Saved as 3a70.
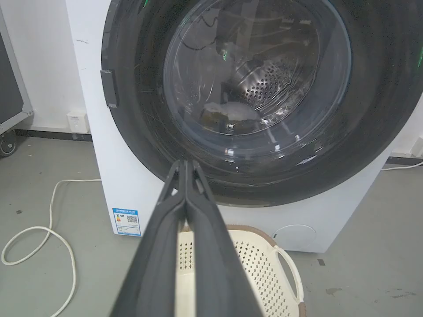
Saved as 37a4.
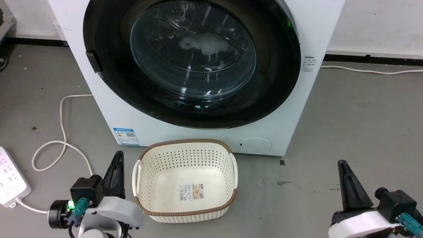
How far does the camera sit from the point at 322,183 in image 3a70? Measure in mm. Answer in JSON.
{"result_mm": 429}
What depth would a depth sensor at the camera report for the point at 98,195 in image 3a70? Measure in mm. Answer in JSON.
{"result_mm": 759}
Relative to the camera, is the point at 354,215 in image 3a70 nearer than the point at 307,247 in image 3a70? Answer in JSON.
{"result": false}
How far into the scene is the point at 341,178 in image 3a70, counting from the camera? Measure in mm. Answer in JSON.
{"result_mm": 419}
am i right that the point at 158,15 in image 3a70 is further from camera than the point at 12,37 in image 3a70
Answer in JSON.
{"result": false}
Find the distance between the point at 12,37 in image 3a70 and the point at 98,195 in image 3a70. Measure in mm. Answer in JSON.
{"result_mm": 785}
